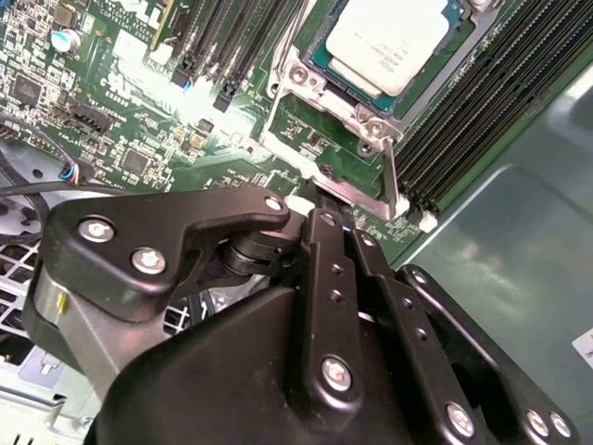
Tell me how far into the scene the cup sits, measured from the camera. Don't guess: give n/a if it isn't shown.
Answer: n/a
